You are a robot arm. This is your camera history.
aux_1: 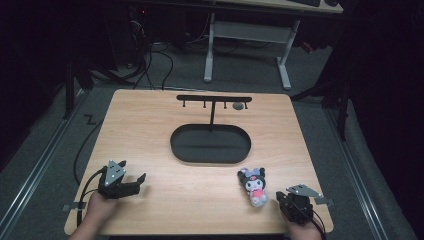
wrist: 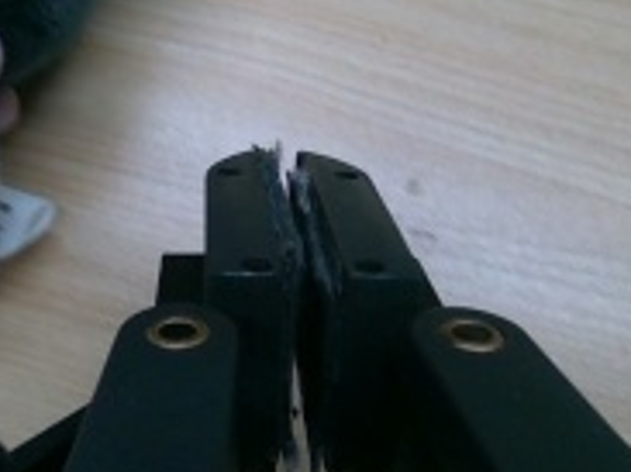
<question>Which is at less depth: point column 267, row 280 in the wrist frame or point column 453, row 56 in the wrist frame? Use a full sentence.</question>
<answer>In the comparison between point column 267, row 280 in the wrist frame and point column 453, row 56 in the wrist frame, the closer to the camera is point column 267, row 280 in the wrist frame.</answer>
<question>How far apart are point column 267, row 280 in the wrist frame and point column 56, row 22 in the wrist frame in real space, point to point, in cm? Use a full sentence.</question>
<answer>distance from point column 267, row 280 in the wrist frame to point column 56, row 22 in the wrist frame is roughly 6.2 centimeters</answer>
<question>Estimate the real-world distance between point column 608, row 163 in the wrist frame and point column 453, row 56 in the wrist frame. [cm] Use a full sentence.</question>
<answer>The 3D distance between point column 608, row 163 in the wrist frame and point column 453, row 56 in the wrist frame comes to 3.5 centimeters.</answer>
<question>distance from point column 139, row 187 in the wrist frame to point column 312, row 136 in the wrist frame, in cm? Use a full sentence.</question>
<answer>The distance from point column 139, row 187 in the wrist frame to point column 312, row 136 in the wrist frame is 3.3 centimeters.</answer>
